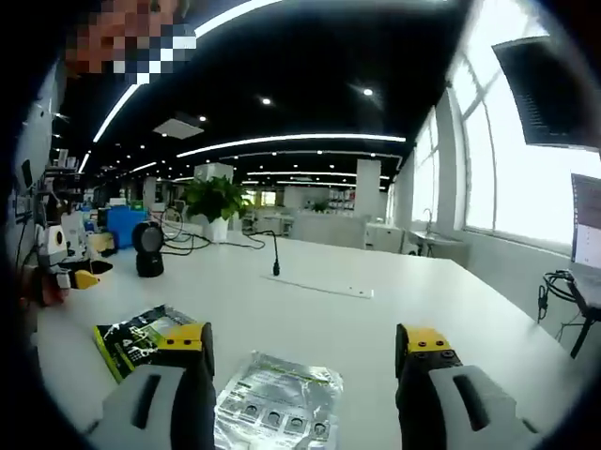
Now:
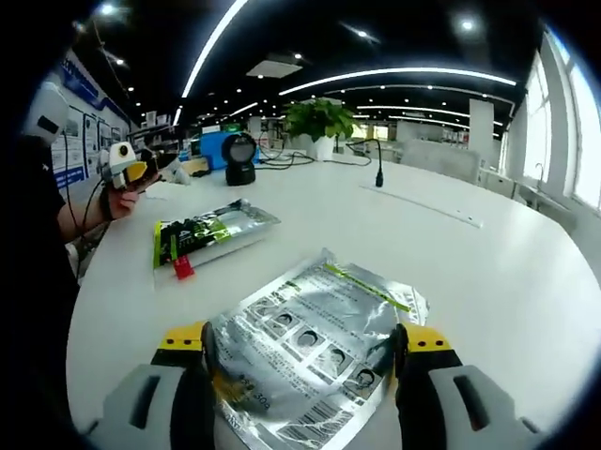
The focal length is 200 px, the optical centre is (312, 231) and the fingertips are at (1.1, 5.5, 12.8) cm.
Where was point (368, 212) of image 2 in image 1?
[273, 306]
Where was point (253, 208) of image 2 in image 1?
[177, 313]
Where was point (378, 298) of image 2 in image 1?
[305, 380]
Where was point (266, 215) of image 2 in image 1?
[192, 321]
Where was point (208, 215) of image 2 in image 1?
[139, 320]
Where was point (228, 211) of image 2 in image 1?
[157, 317]
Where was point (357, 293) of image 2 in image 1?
[290, 381]
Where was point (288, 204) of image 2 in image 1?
[203, 304]
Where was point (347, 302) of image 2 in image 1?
[287, 388]
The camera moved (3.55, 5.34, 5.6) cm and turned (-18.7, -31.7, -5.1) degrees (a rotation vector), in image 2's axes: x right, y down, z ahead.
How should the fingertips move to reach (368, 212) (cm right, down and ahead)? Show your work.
In image 1: (273, 306)
Lens distortion: too large to triangulate
Estimated depth ≈ 30.8 cm
Right of the camera ≈ 9.0 cm
Down from the camera ≈ -3.1 cm
Offset = (right, down, depth) - fingertips = (9.0, -3.1, 30.8) - (1.1, 5.5, 12.8) = (7.9, -8.6, 18.0) cm
Would closing now pinch that exact spot? no
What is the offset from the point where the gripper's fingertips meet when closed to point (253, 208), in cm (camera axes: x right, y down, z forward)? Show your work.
In image 1: (177, 313)
Lens distortion: too large to triangulate
Estimated depth ≈ 28.2 cm
Right of the camera ≈ -8.7 cm
Down from the camera ≈ -3.4 cm
Offset = (right, down, depth) - fingertips = (-8.7, -3.4, 28.2) - (1.1, 5.5, 12.8) = (-9.8, -8.9, 15.4) cm
Would closing now pinch that exact spot? no
